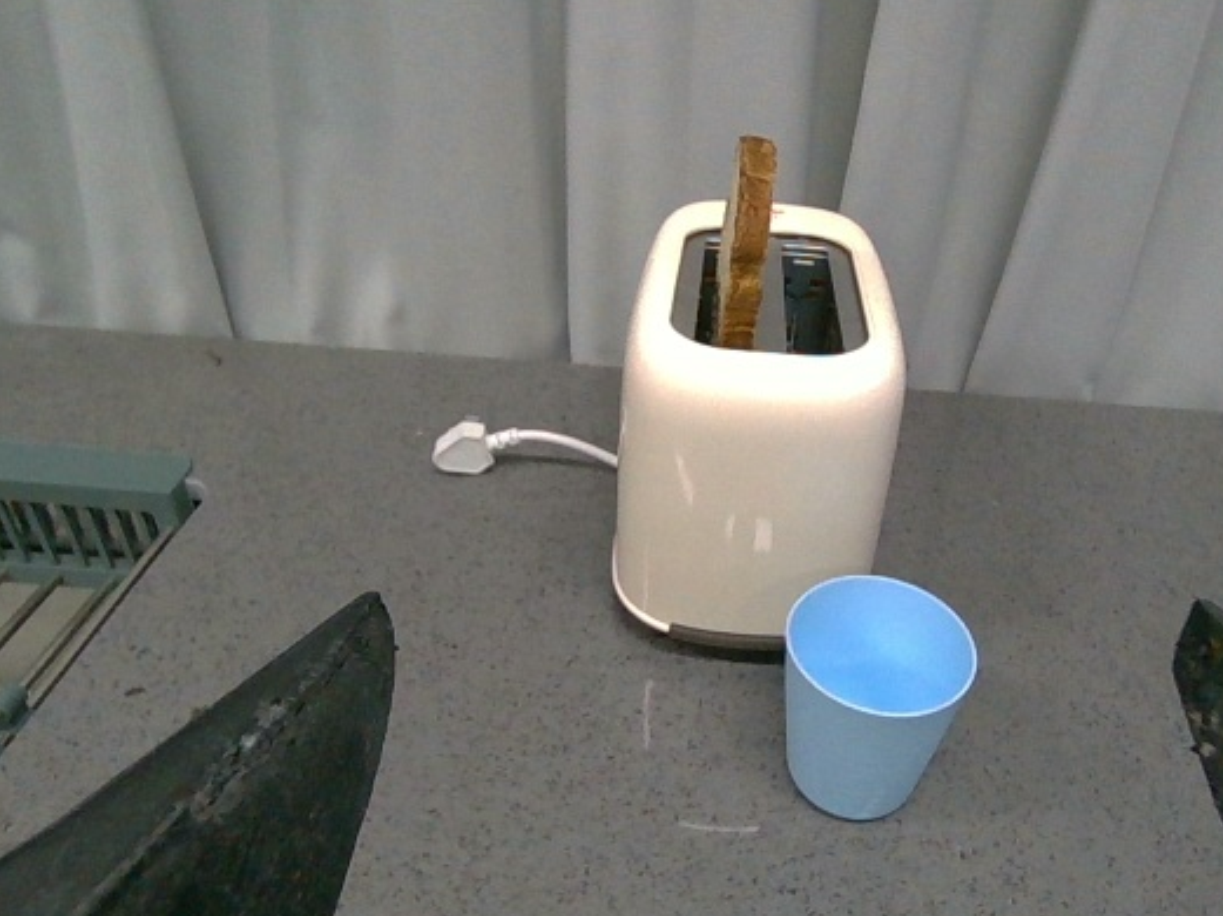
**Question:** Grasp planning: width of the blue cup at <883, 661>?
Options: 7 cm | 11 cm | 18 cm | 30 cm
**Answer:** 7 cm

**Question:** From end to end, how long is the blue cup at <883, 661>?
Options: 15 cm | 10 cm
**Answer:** 10 cm

